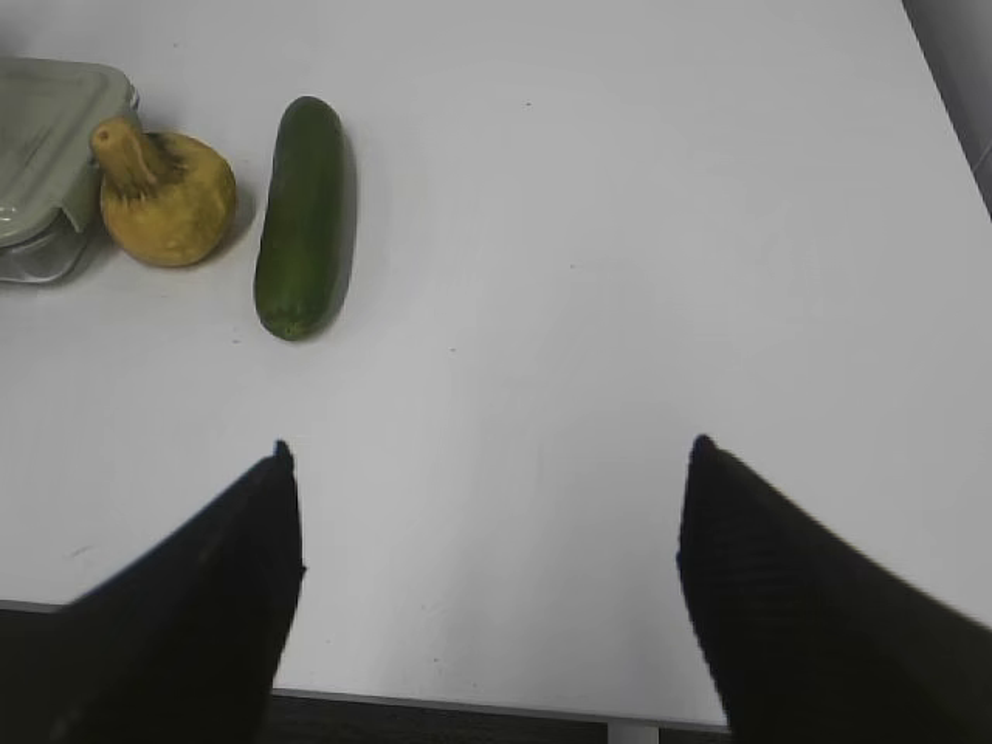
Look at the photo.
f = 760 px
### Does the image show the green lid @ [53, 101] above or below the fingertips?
Above.

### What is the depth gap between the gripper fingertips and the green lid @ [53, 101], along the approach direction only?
34.7 centimeters.

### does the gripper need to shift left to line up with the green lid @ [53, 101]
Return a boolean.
True

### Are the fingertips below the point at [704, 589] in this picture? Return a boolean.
False.

